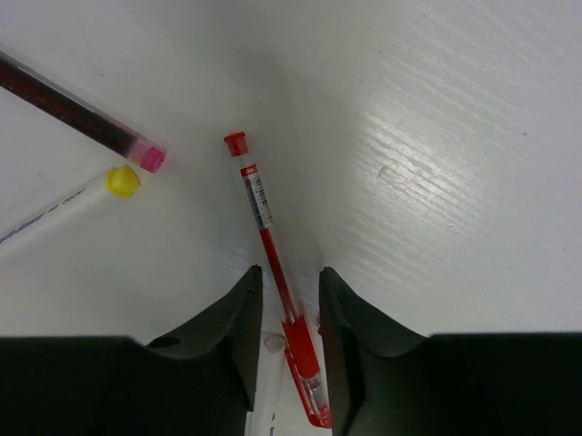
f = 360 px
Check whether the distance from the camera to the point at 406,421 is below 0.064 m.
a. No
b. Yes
b
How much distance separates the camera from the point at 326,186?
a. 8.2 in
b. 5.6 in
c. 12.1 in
b
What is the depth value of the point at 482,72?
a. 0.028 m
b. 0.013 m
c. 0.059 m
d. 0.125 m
d
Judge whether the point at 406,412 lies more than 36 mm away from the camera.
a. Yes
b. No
a
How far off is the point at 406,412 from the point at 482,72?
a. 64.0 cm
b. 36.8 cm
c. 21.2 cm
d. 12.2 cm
d
